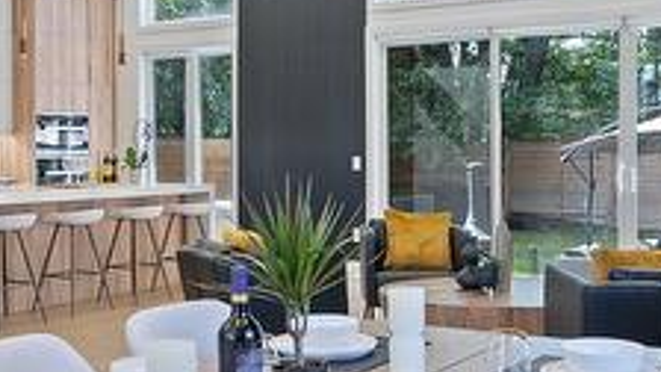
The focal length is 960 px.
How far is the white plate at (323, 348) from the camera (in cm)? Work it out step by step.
Opposite edges: (270, 348), (378, 345)
Real span ≈ 26.2 cm
Apparent span = √((378 − 270)² + (348 − 345)²) = 108 px
Distance = focal length × real span ÷ apparent span = 960 × 26.2 ÷ 108 = 232.9 cm
